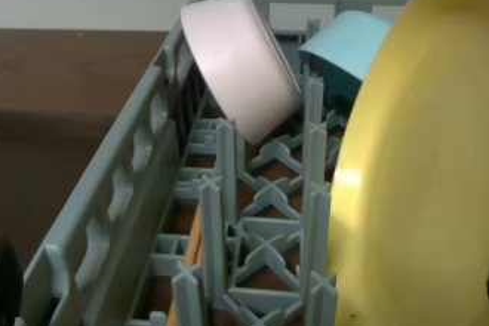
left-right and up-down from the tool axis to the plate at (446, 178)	9.1cm right, then 5.3cm down
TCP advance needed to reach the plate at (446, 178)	11.6cm
